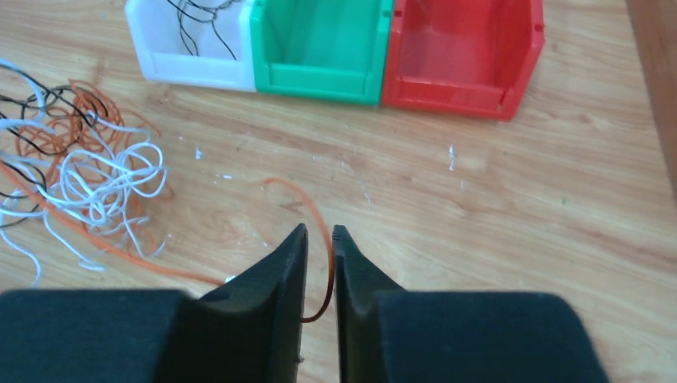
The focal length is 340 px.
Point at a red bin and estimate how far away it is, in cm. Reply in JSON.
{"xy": [466, 43], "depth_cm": 36.1}
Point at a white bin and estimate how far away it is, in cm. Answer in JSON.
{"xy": [210, 69], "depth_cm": 33.2}
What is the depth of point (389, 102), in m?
0.317
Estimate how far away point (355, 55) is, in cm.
36.7
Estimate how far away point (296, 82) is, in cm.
32.2
